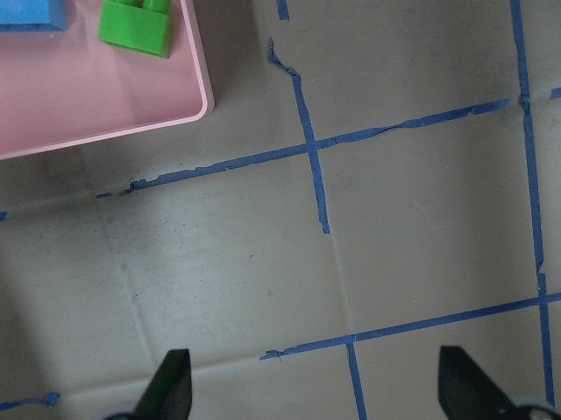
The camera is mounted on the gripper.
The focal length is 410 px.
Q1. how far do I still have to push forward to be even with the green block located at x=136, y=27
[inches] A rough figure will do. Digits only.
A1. 10

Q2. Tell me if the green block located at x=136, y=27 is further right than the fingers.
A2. No

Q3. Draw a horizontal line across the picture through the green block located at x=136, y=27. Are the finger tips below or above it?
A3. Below

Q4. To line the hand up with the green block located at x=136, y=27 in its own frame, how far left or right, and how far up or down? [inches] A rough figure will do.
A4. 6 to the left, then 8 up

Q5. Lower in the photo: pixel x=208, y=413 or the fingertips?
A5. Pixel x=208, y=413

